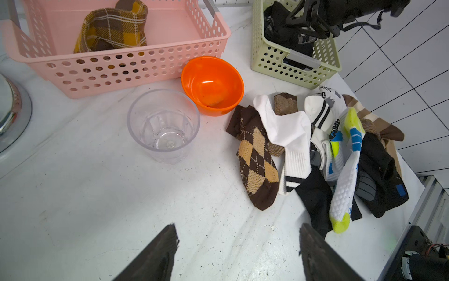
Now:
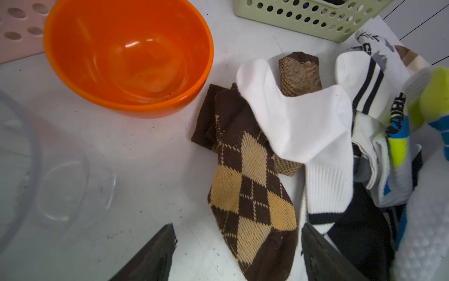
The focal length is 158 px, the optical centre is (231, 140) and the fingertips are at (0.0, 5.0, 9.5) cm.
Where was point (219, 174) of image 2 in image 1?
[243, 143]
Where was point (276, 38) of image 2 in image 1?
[273, 84]
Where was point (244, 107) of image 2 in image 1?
[255, 115]
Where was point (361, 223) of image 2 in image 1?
[315, 188]
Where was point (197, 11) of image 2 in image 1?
[235, 70]
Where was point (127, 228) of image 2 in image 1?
[194, 167]
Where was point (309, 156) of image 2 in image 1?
[286, 143]
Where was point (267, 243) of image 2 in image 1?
[263, 187]
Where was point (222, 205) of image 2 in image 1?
[243, 157]
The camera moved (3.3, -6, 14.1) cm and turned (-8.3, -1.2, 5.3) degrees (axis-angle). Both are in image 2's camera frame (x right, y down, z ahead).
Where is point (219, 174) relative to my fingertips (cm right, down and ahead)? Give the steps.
In image 1: (243, 143)
Lens distortion: small
With the camera's turn undone = (243, 143) rotated by (8.3, 1.2, -5.3) degrees = (246, 119)
Parallax in y = 119 - 174 = -55 px
Pixels from centre = 119 - 140 = -21 px
Depth = (focal length * move down - pixels from centre * move ahead) / parallax = (158 * (-6) - (-21) * 14.1) / (-55) = (-948 - (-296.1)) / (-55) = -651.9 / (-55) = 11.9 cm
Right of the camera ≈ -0.9 cm
Down from the camera ≈ 2.4 cm
Offset = (right, down, depth) - fingertips = (-0.9, 2.4, 11.9) - (0.0, 5.0, 9.5) = (-0.9, -2.6, 2.4) cm
Is that point where the fingertips would close? no
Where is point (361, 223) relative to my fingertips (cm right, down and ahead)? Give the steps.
In image 1: (315, 188)
Lens distortion: small
With the camera's turn undone = (315, 188) rotated by (8.3, 1.2, -5.3) degrees = (320, 156)
Parallax in y = 156 - 223 = -67 px
Pixels from centre = 156 - 140 = 16 px
Depth = (focal length * move down - pixels from centre * move ahead) / parallax = (158 * (-6) - 16 * 14.1) / (-67) = (-948 - 225.6) / (-67) = -1173.6 / (-67) = 17.5 cm
Right of the camera ≈ 14.4 cm
Down from the camera ≈ 8.6 cm
Offset = (right, down, depth) - fingertips = (14.4, 8.6, 17.5) - (0.0, 5.0, 9.5) = (14.4, 3.6, 8.0) cm
Is that point where the fingertips would close? no
